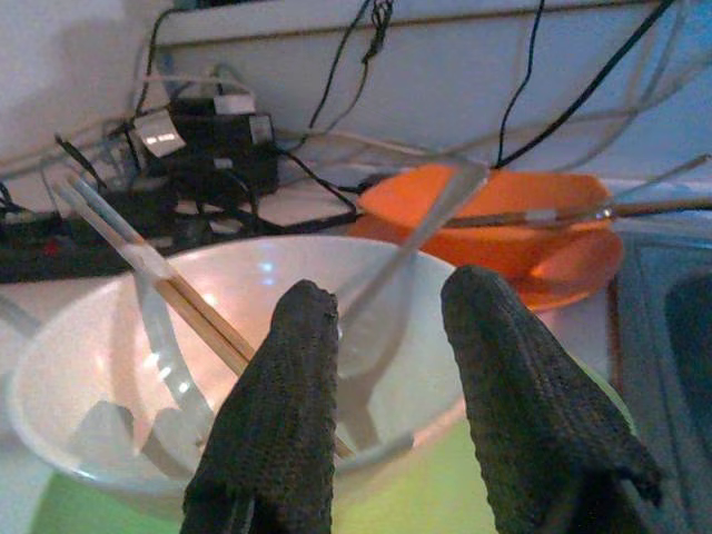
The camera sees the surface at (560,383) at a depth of 64 mm.
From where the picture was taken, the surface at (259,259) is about 223 mm away.
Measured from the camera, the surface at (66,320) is 165 mm away.
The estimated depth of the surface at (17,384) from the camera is 133 mm.
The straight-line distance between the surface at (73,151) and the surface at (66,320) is 495 mm.
